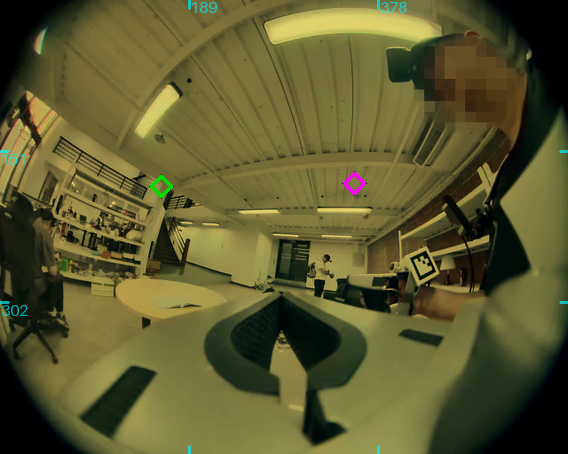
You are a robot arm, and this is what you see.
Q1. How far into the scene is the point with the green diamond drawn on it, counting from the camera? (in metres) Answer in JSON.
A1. {"estimate_m": 2.67}

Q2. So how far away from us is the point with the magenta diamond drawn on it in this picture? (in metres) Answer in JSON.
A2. {"estimate_m": 2.45}

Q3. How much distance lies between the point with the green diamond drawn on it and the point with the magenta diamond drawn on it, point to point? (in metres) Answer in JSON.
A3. {"estimate_m": 4.54}

